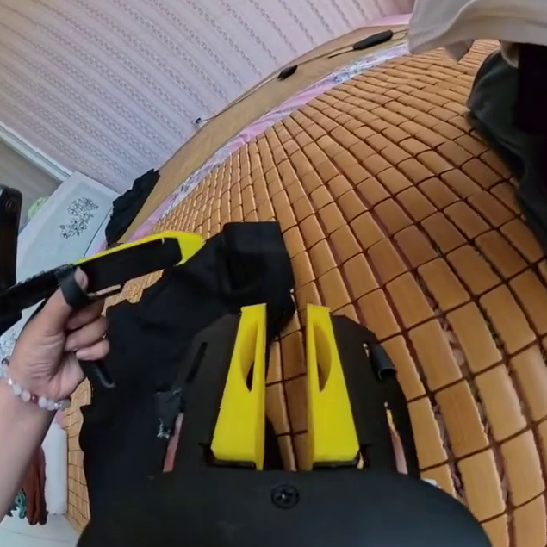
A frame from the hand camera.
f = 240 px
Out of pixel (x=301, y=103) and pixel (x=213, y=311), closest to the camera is pixel (x=213, y=311).
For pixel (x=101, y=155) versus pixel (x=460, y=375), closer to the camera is pixel (x=460, y=375).
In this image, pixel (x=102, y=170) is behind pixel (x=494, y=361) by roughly 1.418 m.
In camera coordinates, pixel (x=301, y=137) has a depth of 0.394 m.
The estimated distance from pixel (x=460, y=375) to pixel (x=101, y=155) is 2.132 m.
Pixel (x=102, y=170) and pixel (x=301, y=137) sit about 1.837 m from each other.
